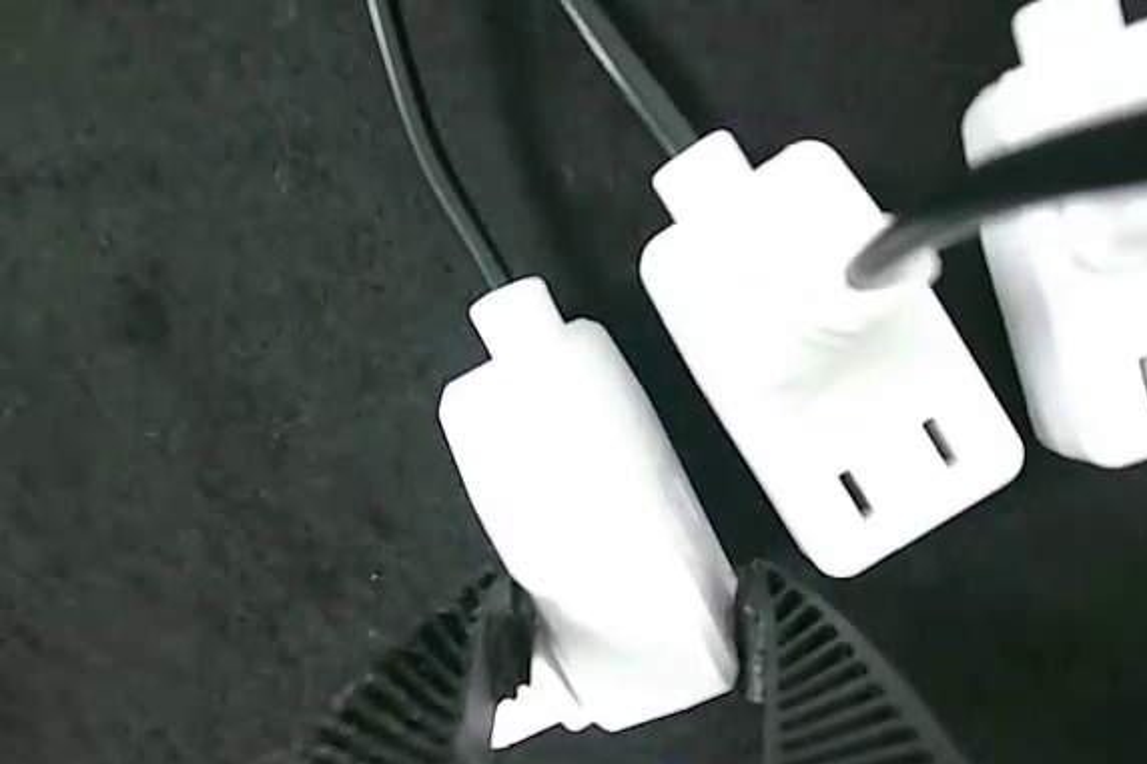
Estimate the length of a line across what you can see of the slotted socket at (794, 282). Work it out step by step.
Real span ~ 5.5 cm
Opposite edges: (706, 137), (941, 525)
Span in the image = sqrt((941 - 706)**2 + (525 - 137)**2) = 454 px
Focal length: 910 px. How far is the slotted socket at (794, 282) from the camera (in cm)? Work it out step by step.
Distance from the camera = focal length * real span / span in the image = 910 * 5.5 / 454 = 11.0 cm
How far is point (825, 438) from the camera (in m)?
0.110
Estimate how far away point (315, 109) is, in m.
0.122
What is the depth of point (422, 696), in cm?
9.9
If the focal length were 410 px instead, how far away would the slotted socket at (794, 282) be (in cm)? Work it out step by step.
Distance from the camera = focal length * real span / span in the image = 410 * 5.5 / 454 = 5.0 cm
